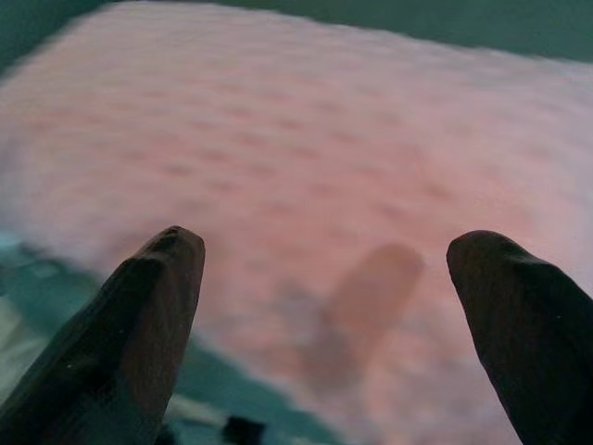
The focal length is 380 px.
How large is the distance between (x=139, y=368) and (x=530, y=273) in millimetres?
75

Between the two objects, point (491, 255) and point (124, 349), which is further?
point (491, 255)

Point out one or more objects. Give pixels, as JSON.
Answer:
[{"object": "pink fabric", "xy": [306, 140]}]

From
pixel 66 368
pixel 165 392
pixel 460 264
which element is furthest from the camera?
pixel 460 264

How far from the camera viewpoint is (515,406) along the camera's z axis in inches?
2.95

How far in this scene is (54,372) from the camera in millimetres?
55

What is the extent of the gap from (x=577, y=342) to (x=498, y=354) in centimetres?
2.2

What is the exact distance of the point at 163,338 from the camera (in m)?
0.075

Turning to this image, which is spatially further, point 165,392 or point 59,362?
point 165,392

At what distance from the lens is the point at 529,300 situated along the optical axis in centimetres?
7.0

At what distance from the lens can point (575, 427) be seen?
0.198 feet

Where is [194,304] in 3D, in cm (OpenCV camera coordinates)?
(-2.7, 2.2, 9.8)

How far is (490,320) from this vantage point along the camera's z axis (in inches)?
3.33

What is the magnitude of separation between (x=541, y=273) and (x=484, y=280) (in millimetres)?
16

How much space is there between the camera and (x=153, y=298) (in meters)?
0.069

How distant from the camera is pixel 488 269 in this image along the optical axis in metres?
0.085

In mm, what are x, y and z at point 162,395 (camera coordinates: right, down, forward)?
(-28, 36, 75)
